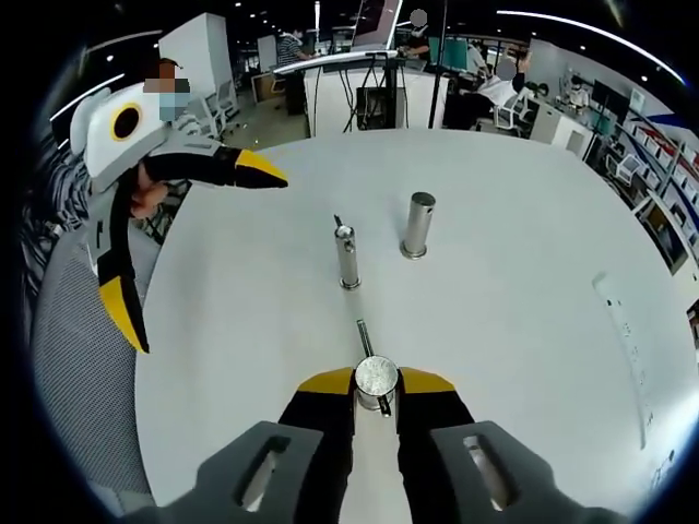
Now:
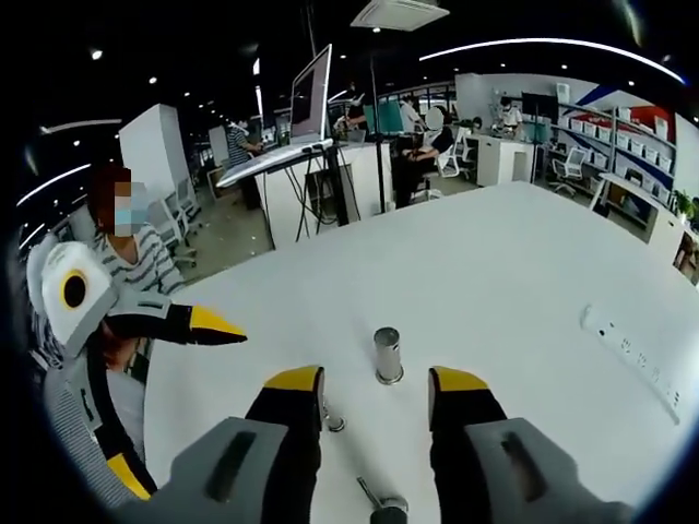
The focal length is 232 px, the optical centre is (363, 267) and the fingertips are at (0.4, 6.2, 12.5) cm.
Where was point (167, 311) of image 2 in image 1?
[215, 151]
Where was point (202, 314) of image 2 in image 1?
[249, 156]
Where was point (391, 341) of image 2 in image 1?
[427, 202]
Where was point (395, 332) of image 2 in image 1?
[432, 198]
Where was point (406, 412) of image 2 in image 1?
[422, 287]
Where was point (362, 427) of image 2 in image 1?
[374, 291]
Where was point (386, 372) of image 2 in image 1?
[410, 245]
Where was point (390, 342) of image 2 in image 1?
[425, 203]
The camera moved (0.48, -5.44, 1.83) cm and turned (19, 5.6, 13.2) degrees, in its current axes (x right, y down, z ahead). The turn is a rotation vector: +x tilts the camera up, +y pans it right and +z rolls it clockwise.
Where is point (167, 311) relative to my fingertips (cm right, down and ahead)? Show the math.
Match in image 1: (215, 151)
Lens distortion: too large to triangulate
Depth ≈ 14.0 cm
Right of the camera ≈ -16.6 cm
Down from the camera ≈ 3.8 cm
Offset = (right, down, depth) - fingertips = (-16.6, 3.8, 14.0) - (0.4, 6.2, 12.5) = (-17.0, -2.4, 1.5) cm
Between the fingers? no
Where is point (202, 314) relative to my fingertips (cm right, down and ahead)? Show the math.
Match in image 1: (249, 156)
Lens distortion: too large to triangulate
Depth ≈ 15.4 cm
Right of the camera ≈ -13.3 cm
Down from the camera ≈ 4.0 cm
Offset = (right, down, depth) - fingertips = (-13.3, 4.0, 15.4) - (0.4, 6.2, 12.5) = (-13.7, -2.2, 2.9) cm
Between the fingers? no
